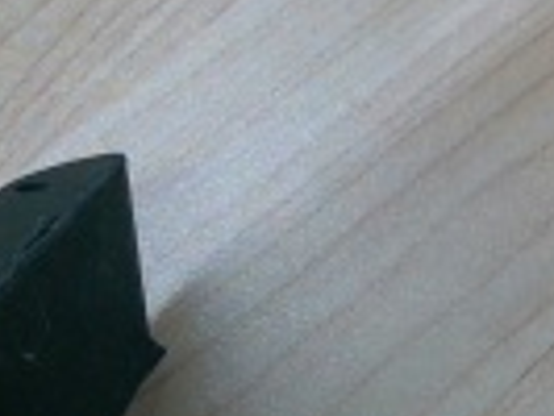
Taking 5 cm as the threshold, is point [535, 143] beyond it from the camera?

Yes.

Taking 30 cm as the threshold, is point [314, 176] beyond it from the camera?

No.

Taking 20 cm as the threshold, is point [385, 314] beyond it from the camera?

No.

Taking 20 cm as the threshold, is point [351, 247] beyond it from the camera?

No.

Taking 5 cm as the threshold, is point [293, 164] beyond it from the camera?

Yes.

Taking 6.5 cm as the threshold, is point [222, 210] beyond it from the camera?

Yes.

